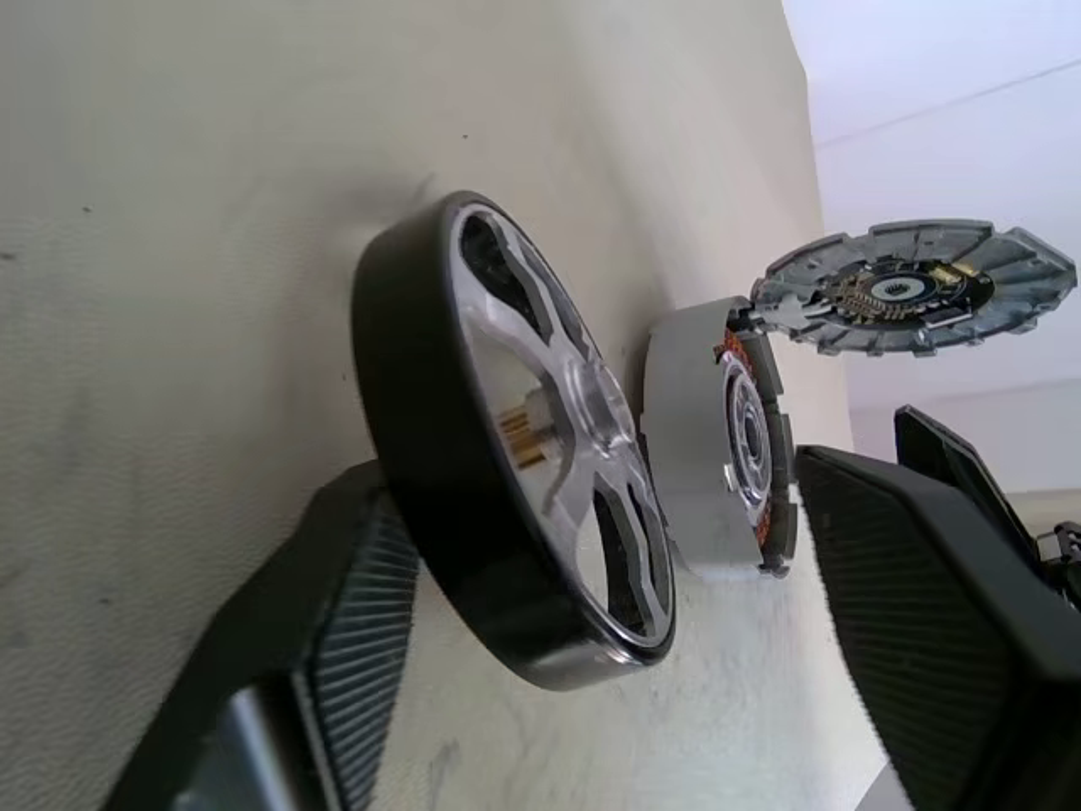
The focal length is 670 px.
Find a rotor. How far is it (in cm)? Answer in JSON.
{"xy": [509, 490], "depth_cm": 7.4}
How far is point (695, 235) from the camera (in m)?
0.29
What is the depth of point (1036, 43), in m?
0.71
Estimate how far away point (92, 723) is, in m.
0.07
